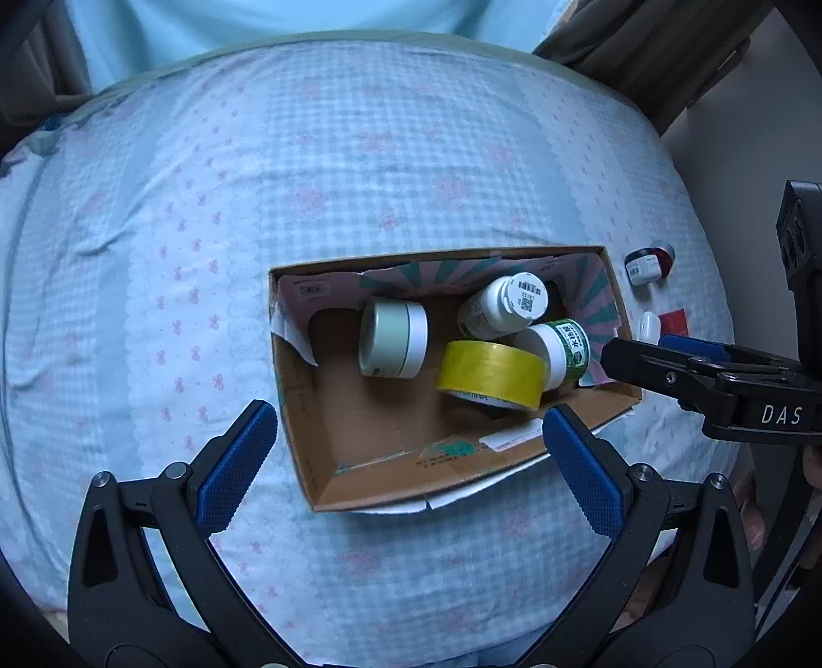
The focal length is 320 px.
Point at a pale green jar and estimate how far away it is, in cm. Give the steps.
Position in the image: (393, 339)
Edges: (390, 378), (397, 300)
Apparent size = sqrt((397 - 390)^2 + (378 - 300)^2) = 78 px
Actual size ≈ 6.2 cm
Distance = focal length * actual size / apparent size = 320 * 6.2 / 78 = 25.4 cm
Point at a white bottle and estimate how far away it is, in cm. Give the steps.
Position in the image: (501, 309)
Edges: (486, 285), (520, 331)
Apparent size = sqrt((520 - 486)^2 + (331 - 285)^2) = 57 px
Actual size ≈ 4.5 cm
Distance = focal length * actual size / apparent size = 320 * 4.5 / 57 = 25.3 cm
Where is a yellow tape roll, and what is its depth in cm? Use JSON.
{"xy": [491, 373], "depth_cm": 23.2}
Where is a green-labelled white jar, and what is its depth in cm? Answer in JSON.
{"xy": [563, 355], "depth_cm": 26.4}
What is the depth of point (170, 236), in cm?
27.1
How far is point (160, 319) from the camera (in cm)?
25.2
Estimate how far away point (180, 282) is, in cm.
26.5
